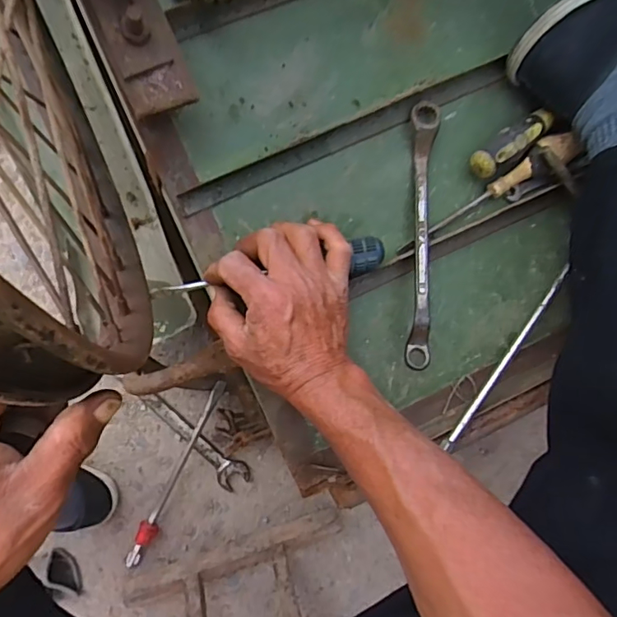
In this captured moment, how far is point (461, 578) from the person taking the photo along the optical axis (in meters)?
0.269

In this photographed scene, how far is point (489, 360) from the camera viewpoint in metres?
0.485

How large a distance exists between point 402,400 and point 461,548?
0.199 m

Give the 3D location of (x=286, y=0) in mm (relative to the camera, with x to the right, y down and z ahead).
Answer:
(-18, -252, 418)

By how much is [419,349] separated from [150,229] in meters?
0.359

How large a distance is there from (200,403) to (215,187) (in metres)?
0.371

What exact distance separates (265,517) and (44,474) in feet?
1.633

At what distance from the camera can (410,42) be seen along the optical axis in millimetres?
441

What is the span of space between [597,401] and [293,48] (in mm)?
363

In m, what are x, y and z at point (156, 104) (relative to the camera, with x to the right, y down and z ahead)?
(-0.100, -0.134, 0.335)

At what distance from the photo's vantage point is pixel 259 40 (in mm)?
416

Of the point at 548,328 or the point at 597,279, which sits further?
the point at 548,328

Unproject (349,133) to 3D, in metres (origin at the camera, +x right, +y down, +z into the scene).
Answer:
(0.035, -0.149, 0.435)

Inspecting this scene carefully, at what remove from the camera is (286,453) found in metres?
0.455

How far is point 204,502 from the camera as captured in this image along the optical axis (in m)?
0.695

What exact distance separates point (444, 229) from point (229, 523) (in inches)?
19.36

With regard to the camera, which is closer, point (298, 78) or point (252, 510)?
point (298, 78)

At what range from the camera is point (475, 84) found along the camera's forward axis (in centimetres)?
45.4

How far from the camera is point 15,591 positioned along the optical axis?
416 millimetres

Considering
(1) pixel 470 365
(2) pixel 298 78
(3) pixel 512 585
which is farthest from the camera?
(1) pixel 470 365

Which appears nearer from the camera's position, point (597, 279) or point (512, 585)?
point (512, 585)

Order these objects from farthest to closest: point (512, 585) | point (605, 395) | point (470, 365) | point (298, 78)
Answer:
point (470, 365) > point (298, 78) > point (605, 395) > point (512, 585)

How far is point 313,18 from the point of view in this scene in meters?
0.423
